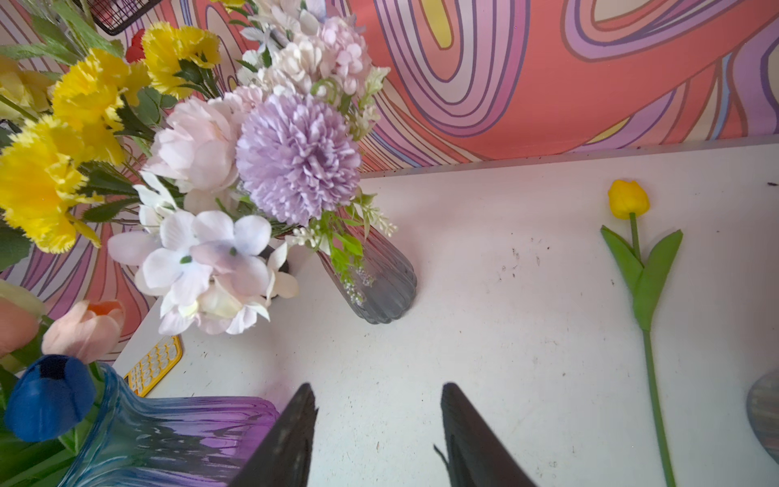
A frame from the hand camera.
Is the horizontal gap from the purple vase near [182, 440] to the right edge bigger than half the image width?
yes

Trimming one side off the image so that the purple vase stays in, which side goes, the left or right?
right

